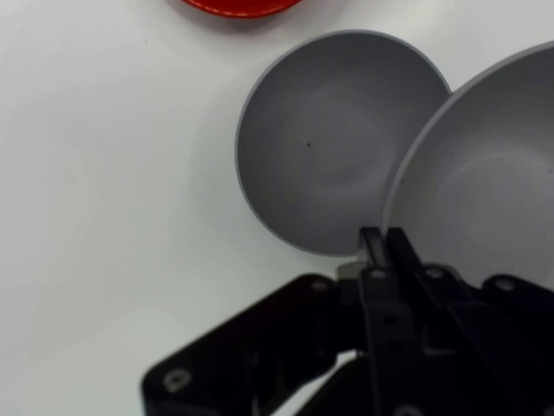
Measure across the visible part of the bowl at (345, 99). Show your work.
True size ~ 17.0 cm
Edge pixels: (274, 233), (382, 33)
Size in the image = sqrt((382 - 274)**2 + (233 - 33)**2) = 227 px
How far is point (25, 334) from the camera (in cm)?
42.0
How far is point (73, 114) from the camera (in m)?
0.367
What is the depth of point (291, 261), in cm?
42.5
